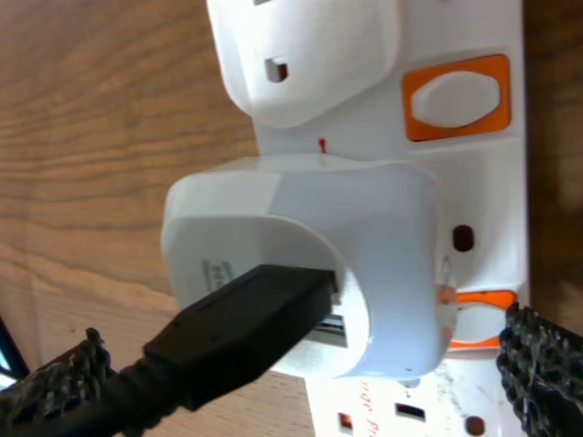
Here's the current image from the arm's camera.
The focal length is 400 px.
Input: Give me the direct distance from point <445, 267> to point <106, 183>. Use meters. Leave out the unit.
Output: 0.174
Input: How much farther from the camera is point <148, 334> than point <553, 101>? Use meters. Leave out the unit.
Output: 0.130
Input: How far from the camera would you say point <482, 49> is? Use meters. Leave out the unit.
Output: 0.082
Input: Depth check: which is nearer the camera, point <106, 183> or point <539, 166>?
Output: point <539, 166>
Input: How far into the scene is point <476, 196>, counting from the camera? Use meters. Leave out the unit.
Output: 0.090
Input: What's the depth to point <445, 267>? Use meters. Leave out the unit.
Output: 0.081
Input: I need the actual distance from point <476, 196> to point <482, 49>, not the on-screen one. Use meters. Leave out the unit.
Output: 0.032
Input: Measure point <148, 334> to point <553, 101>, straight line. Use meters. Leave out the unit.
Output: 0.216
